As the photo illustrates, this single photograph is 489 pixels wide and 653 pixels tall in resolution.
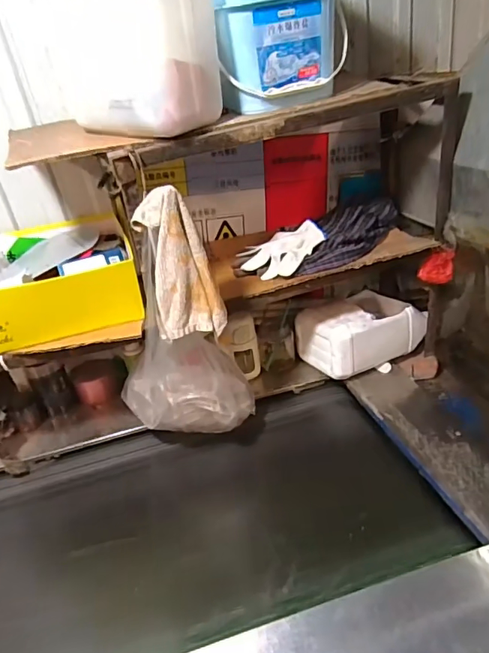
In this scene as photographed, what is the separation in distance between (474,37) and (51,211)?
0.98 metres

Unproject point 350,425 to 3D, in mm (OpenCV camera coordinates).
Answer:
(209, 196, 935)

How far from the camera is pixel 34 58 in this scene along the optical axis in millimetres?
856

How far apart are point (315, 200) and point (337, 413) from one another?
48.9 cm

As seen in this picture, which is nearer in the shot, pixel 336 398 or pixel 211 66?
pixel 211 66

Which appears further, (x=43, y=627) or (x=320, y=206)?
(x=320, y=206)

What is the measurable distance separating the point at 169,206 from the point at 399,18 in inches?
27.45

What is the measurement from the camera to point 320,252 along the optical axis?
92.9 centimetres

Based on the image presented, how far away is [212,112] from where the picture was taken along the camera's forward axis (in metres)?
0.75

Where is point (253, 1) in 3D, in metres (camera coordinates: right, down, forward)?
(0.013, -0.477, 0.698)

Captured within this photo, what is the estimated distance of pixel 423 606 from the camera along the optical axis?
605 millimetres

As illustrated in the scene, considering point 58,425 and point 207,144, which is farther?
point 58,425

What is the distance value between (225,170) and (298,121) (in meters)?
0.29

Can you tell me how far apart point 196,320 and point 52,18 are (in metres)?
0.59

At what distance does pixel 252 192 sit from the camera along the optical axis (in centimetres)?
106.3

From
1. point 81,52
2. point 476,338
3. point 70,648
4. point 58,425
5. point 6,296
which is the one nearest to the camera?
point 70,648

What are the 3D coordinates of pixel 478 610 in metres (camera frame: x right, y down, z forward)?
(0.294, 0.357, 0.597)

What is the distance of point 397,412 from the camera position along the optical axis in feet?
3.08

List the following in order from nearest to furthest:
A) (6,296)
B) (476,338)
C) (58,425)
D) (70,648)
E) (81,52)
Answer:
1. (70,648)
2. (6,296)
3. (81,52)
4. (476,338)
5. (58,425)

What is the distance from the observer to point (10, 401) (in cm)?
101.5

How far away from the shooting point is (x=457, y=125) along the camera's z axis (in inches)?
33.41

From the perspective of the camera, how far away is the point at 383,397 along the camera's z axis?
102.6 cm

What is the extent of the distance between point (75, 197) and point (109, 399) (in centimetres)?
44.6
